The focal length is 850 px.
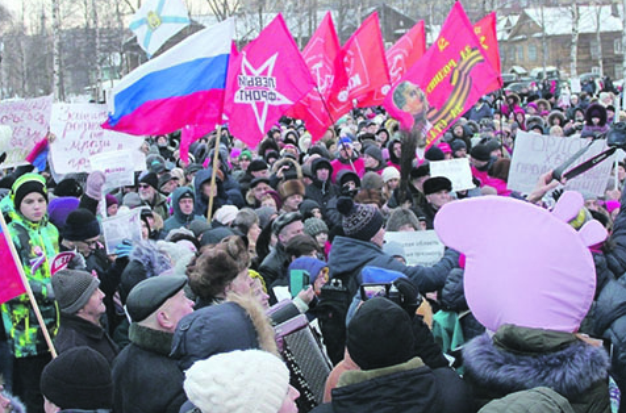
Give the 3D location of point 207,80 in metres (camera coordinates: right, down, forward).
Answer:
(-1.02, -1.21, 8.11)

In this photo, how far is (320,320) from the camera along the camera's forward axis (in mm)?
4612

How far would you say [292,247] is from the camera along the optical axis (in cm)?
556

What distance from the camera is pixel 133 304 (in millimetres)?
3663

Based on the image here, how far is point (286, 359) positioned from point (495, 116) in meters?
18.5

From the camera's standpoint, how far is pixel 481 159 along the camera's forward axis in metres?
9.65

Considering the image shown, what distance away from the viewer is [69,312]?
4.37 metres

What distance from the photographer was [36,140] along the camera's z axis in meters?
8.80

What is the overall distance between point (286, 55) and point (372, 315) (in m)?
6.84

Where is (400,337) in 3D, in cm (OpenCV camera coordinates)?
(31, 47, 308)

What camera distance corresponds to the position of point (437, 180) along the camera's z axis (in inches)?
287

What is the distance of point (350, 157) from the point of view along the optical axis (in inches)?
431

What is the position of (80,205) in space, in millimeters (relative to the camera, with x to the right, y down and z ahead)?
(-1977, -5, 7167)

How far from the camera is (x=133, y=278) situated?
5.22m

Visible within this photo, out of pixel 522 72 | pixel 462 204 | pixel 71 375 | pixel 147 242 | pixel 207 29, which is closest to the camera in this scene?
pixel 71 375

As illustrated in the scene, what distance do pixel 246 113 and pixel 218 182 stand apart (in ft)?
3.44

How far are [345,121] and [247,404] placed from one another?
60.4 ft

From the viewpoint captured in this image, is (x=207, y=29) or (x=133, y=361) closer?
(x=133, y=361)

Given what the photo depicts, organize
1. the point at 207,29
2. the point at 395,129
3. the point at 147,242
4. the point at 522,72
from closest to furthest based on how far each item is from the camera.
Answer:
the point at 147,242 → the point at 207,29 → the point at 395,129 → the point at 522,72

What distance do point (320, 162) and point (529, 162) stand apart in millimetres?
2993

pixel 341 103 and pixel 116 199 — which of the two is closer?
pixel 116 199

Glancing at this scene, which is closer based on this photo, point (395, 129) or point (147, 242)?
point (147, 242)

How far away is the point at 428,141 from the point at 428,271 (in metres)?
5.00
